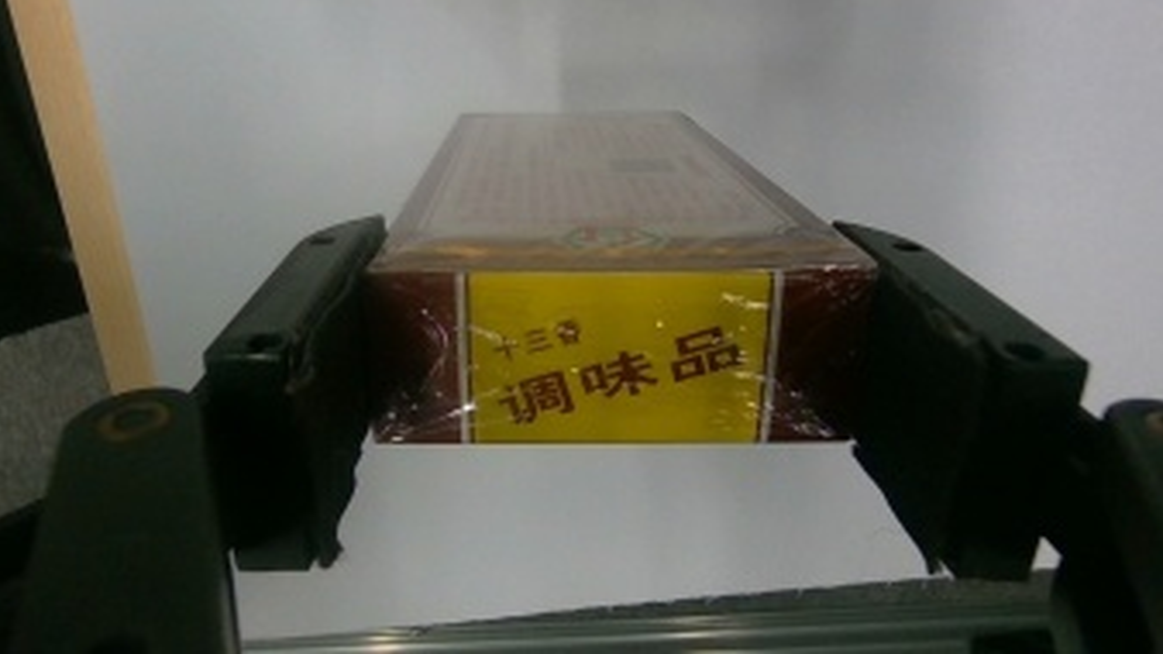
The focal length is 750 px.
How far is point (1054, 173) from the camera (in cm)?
29.2
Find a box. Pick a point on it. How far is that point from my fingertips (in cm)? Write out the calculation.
Where the fingertips would meet: at (587, 284), depth ≈ 11.2 cm
Box: at (617, 301), depth ≈ 7.2 cm
Ahead = object depth − fingertip depth = 7.2 − 11.2 = -4.0 cm
Right of the fingertips ≈ 0.0 cm
Down from the fingertips ≈ -0.1 cm
Total distance = √(ahead² + right² + down²) = √((-4.0)² + 0.0² + (-0.1)²) = 4.0 cm
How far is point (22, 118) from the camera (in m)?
0.343
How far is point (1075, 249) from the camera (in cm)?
30.1
